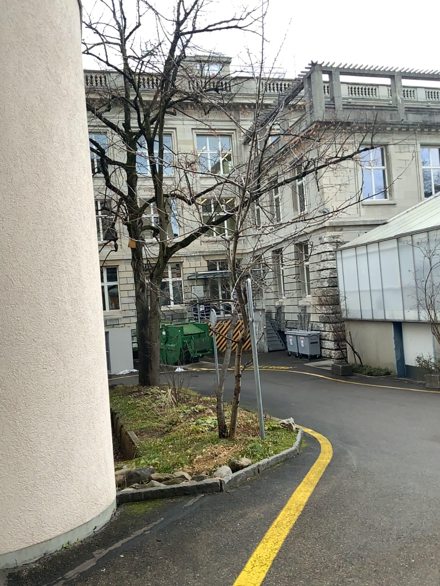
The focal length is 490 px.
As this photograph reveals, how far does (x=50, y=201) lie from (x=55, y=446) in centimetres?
175

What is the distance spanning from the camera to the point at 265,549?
324 cm

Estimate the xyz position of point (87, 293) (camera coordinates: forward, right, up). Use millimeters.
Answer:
(3977, -1075, -52)

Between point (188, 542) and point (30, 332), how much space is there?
183 cm

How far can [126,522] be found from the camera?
3.82 m

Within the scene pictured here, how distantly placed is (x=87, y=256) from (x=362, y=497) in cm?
304

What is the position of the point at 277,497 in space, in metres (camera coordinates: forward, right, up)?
(4.22, 0.50, -1.82)

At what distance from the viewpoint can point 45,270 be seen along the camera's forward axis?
11.4 ft

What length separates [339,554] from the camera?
10.3 feet

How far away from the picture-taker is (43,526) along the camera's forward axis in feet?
10.8

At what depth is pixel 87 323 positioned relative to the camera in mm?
3934

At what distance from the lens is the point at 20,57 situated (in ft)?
11.2

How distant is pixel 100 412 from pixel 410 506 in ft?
8.42

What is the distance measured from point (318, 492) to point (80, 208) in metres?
3.13

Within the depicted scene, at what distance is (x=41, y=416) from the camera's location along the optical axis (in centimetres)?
333

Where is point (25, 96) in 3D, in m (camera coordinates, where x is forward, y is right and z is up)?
(3.43, -1.36, 1.34)

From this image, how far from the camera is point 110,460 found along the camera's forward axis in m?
3.96
